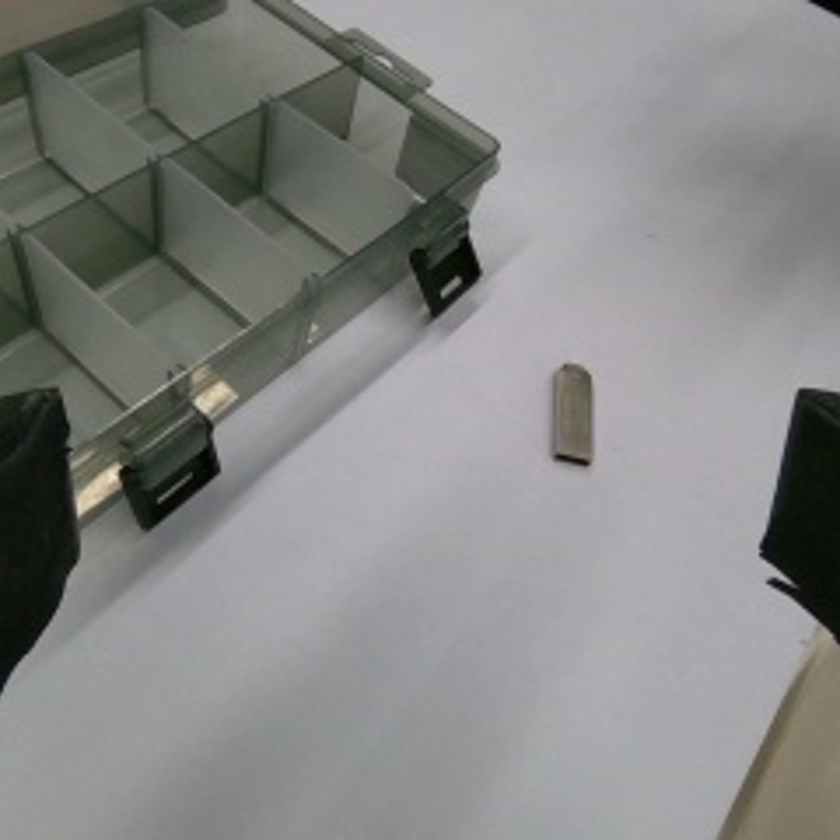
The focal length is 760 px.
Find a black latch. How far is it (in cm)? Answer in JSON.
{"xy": [169, 463], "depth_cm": 19.4}
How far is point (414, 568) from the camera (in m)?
0.217
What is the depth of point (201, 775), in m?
0.178
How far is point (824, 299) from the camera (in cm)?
31.9
